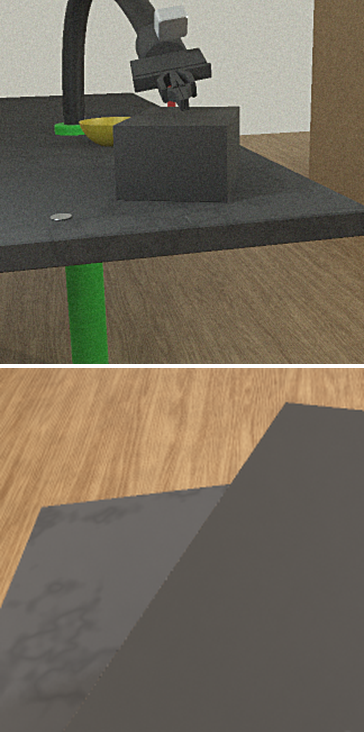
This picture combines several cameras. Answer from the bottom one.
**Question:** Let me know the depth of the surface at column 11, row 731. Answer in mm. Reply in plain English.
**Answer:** In camera coordinates, the surface at column 11, row 731 has a depth of 258 millimetres.

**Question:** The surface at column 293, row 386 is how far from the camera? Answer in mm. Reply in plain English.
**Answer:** In camera coordinates, the surface at column 293, row 386 has a depth of 1558 millimetres.

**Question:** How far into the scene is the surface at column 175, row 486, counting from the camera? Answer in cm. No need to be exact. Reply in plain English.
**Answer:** Seen from the camera, the surface at column 175, row 486 lies at a depth of 141 centimetres.

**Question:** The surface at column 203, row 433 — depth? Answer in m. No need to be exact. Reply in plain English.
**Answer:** Seen from the camera, the surface at column 203, row 433 lies at a depth of 1.52 metres.

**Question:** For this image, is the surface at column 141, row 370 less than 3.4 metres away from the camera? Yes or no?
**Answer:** Yes

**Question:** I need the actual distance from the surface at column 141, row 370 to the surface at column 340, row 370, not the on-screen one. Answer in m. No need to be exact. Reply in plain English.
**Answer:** The Euclidean distance from the surface at column 141, row 370 to the surface at column 340, row 370 measures 0.55 metres.

